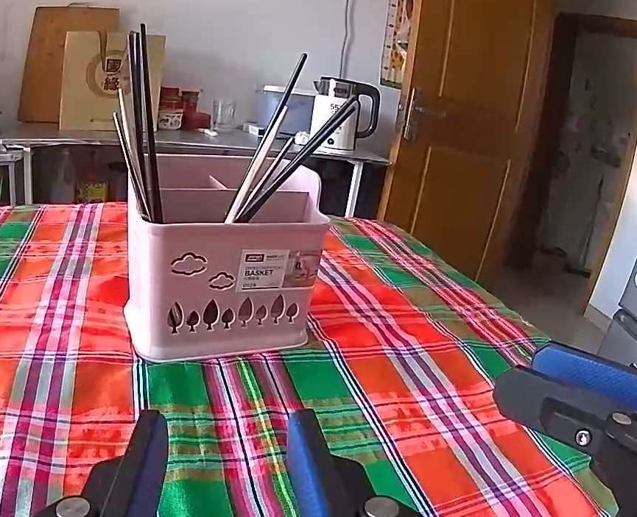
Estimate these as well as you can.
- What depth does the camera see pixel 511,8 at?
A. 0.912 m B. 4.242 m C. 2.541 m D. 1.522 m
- D
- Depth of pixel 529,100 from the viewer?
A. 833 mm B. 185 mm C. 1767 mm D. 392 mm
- C
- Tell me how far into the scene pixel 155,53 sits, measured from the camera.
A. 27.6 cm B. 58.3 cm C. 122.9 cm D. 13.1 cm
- C
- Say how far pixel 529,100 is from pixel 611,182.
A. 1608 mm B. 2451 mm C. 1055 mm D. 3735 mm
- B
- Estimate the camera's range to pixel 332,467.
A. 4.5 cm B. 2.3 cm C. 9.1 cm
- C
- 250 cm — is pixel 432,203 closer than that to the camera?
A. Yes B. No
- A
